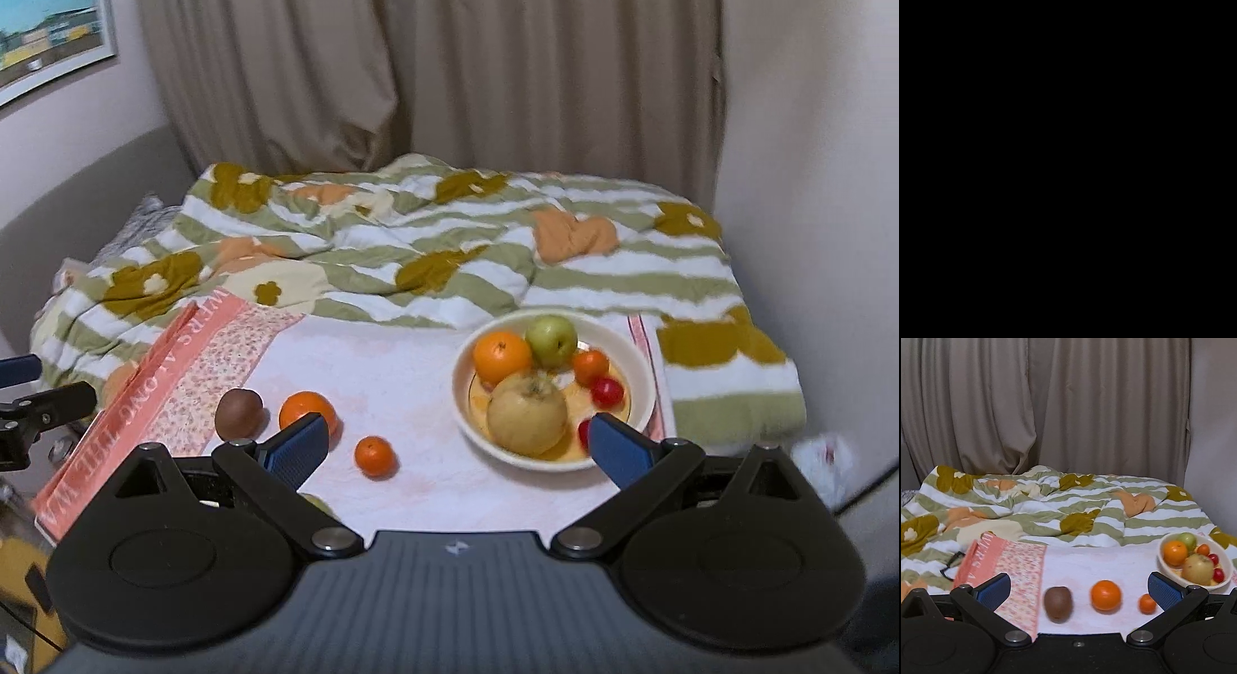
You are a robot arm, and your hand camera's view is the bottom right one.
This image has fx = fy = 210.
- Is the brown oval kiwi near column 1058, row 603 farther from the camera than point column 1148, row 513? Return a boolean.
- false
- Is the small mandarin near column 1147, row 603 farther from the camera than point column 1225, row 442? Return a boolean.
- false
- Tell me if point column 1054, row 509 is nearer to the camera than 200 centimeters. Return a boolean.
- true
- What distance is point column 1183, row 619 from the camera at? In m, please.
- 0.064 meters
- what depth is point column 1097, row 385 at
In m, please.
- 1.295 meters
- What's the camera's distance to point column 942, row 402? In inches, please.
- 47.2 inches
